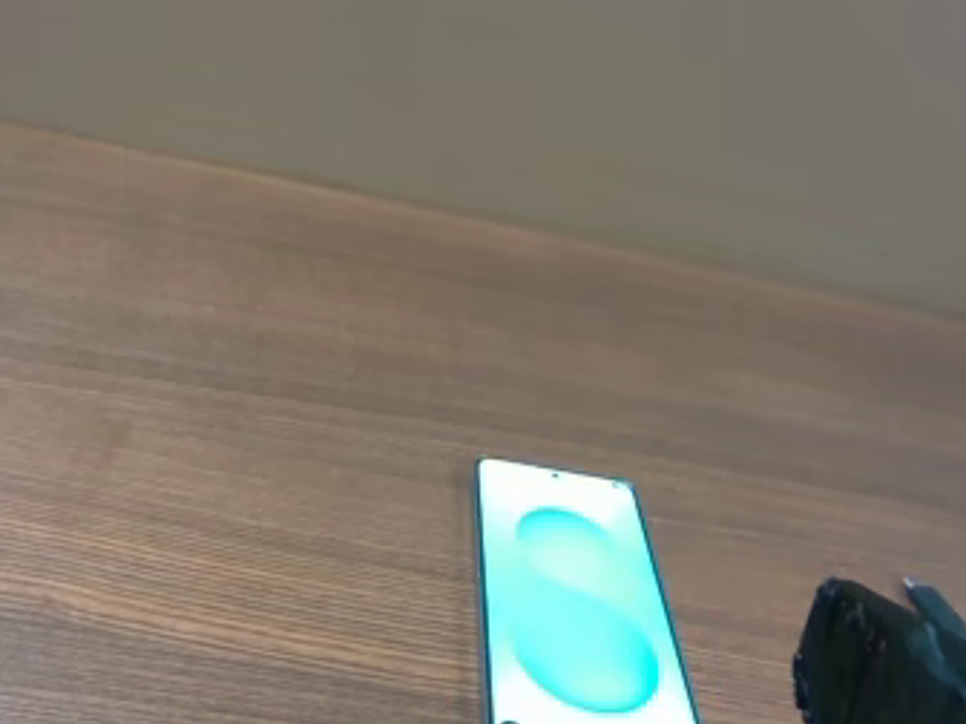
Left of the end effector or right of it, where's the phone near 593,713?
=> right
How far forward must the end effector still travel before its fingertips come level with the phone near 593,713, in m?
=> around 0.135 metres
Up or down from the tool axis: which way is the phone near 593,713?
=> down
